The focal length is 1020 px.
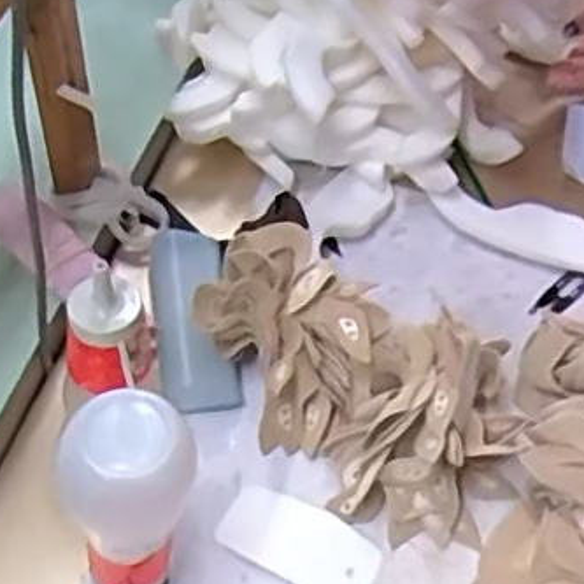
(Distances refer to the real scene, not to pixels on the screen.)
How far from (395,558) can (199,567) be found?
12.3cm

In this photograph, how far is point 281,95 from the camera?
810 millimetres

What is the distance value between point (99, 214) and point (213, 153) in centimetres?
12.7

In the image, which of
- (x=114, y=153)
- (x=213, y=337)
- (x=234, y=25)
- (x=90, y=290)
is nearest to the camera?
(x=90, y=290)

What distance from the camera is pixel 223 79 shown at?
2.712 feet

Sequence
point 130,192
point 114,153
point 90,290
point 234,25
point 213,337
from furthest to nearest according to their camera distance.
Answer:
point 114,153, point 234,25, point 130,192, point 213,337, point 90,290

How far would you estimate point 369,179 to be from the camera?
32.92 inches

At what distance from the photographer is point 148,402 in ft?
1.661

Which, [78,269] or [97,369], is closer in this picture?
[97,369]

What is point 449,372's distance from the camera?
0.668 metres

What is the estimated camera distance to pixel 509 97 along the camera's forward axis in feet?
3.087

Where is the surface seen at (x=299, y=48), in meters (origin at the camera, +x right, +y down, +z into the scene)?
(0.005, -0.185, 0.777)

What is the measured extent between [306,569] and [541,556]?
5.57 inches

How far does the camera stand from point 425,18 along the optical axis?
31.20 inches

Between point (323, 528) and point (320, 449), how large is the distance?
5.5cm

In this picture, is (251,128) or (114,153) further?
(114,153)

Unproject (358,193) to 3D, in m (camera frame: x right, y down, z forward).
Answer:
(0.054, -0.080, 0.833)

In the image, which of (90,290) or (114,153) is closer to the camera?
(90,290)

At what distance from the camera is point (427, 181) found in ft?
2.681

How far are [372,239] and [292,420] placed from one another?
7.59 inches

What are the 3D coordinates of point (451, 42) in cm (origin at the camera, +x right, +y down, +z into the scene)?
(12.5, -19.6, 81.2)

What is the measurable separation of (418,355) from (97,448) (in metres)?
0.260

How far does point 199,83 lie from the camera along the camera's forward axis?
2.699 feet
